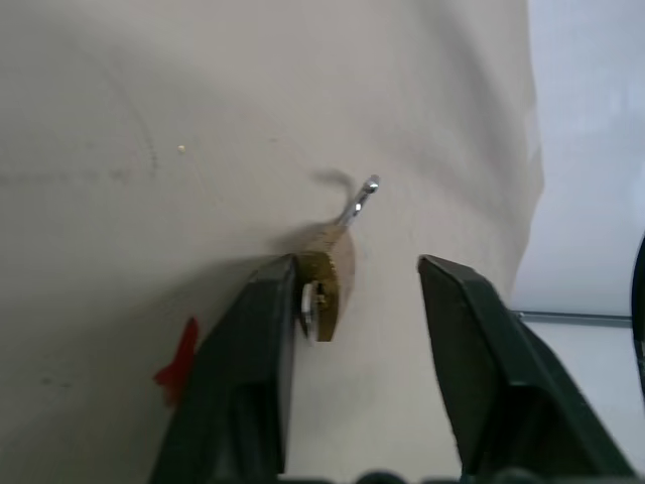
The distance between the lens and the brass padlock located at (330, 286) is 10.1 centimetres.
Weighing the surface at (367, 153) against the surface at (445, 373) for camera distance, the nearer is the surface at (445, 373).
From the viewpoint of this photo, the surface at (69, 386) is 6.1 centimetres away.
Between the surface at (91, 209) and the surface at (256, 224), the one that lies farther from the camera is the surface at (256, 224).
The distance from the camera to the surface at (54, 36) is 5.8 centimetres.
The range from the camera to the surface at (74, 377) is 6.1 centimetres.
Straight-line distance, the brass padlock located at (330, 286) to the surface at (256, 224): 2.5 centimetres.
